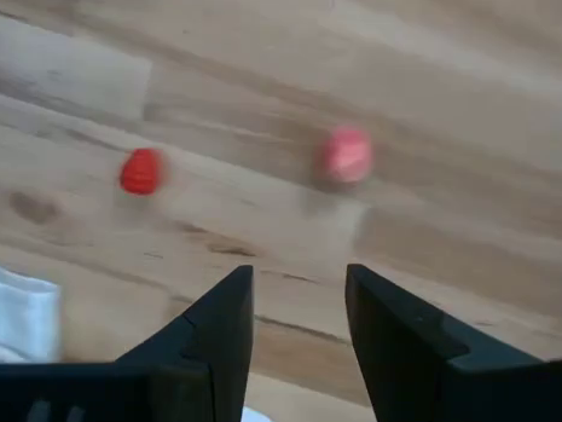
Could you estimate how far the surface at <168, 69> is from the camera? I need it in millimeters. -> Close to 226 mm.
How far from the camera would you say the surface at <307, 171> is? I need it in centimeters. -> 23.5 cm, roughly.
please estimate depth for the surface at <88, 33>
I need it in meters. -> Roughly 0.223 m from the viewpoint.
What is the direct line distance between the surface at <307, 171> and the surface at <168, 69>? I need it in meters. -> Just about 0.101 m.
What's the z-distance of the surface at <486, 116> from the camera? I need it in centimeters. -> It's 22.4 cm away.
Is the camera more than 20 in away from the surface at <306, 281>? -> no
